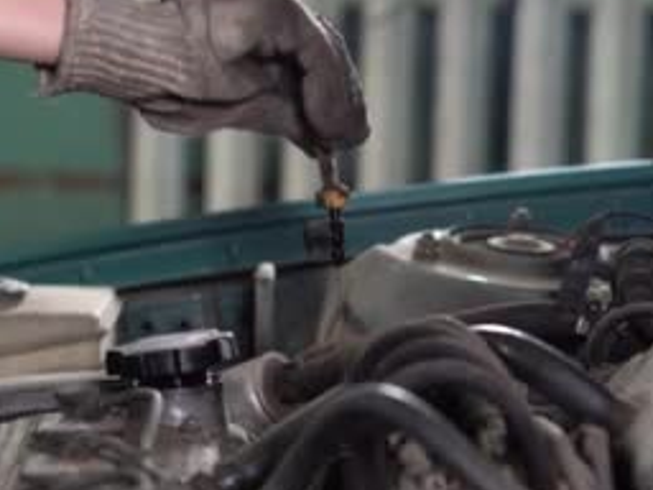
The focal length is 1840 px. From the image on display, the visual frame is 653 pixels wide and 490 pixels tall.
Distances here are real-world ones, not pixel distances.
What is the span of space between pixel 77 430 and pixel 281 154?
233 cm

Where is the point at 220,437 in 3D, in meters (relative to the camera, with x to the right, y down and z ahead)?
(-0.07, 0.13, 1.19)

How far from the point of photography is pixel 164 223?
6.18 ft

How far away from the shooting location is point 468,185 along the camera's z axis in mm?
1904

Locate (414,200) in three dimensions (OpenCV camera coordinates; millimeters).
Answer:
(89, -45, 1873)

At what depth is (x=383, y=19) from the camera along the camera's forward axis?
11.2 ft

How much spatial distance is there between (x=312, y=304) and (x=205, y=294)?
0.10 meters

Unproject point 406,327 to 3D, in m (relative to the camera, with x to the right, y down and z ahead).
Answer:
(0.05, 0.05, 1.15)

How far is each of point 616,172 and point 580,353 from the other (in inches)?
23.2

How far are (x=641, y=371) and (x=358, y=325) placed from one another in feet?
1.35

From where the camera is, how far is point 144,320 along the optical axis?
1759mm

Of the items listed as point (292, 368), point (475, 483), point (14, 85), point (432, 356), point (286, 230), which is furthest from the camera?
point (14, 85)

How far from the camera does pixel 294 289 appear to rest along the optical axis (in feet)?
5.90

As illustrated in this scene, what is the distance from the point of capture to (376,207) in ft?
6.15

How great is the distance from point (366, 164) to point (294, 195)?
0.15 metres

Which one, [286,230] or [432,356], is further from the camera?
[286,230]

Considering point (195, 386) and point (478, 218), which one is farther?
point (478, 218)

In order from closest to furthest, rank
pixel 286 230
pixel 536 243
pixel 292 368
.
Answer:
pixel 292 368 < pixel 536 243 < pixel 286 230

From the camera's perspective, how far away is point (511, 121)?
350 centimetres

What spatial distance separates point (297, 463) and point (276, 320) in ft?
2.48

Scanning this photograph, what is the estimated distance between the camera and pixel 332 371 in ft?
4.18

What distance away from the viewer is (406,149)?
11.5ft

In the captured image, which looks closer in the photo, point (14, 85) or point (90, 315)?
point (90, 315)
